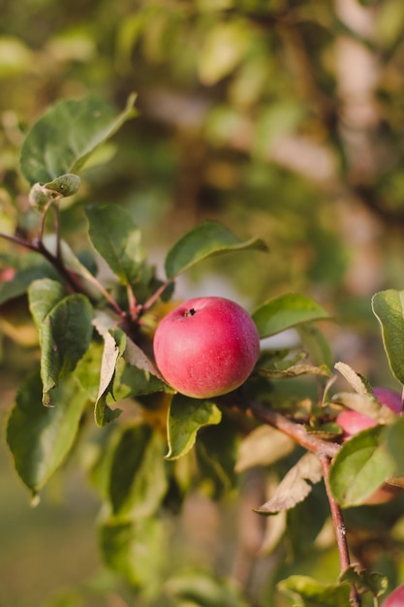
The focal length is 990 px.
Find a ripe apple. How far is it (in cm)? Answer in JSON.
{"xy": [206, 346], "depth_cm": 55.7}
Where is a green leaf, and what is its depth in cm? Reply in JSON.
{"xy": [59, 331], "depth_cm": 58.4}
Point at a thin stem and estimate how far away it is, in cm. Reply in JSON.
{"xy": [295, 431], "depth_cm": 57.5}
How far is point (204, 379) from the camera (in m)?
0.557
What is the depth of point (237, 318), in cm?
57.0
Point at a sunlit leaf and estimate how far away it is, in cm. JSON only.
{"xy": [44, 430], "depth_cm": 63.5}
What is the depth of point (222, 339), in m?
0.557
